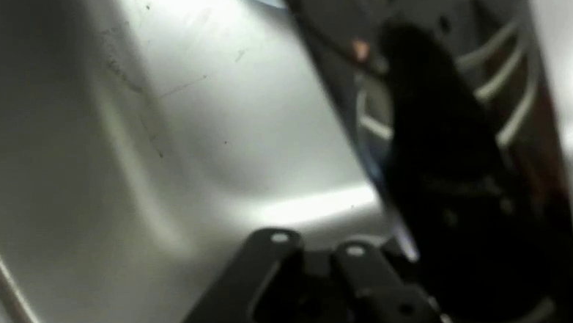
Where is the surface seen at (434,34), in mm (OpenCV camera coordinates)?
(32, -28, 115)

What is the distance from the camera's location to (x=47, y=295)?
0.841ft

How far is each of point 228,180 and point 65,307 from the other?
139 millimetres

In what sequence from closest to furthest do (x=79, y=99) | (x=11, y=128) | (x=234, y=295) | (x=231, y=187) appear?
(x=234, y=295), (x=11, y=128), (x=79, y=99), (x=231, y=187)

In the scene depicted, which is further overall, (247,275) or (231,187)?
(231,187)

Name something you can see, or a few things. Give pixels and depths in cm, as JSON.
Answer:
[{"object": "shiny nozzle", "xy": [459, 131], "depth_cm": 12.0}]

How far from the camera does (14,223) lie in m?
0.26

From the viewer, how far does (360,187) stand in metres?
0.37

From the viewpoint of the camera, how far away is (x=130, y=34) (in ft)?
1.15

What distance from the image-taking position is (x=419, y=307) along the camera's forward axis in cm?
9.5

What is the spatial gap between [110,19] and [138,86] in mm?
43

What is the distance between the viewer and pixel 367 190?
0.37m

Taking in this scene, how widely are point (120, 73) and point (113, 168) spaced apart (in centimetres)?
6.1

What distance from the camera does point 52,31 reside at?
1.043 feet

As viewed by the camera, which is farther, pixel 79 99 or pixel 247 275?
pixel 79 99

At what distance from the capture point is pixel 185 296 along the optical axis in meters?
0.33

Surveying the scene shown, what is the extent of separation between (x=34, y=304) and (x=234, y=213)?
0.494ft

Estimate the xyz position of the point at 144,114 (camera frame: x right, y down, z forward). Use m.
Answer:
(-0.091, -0.030, 0.360)
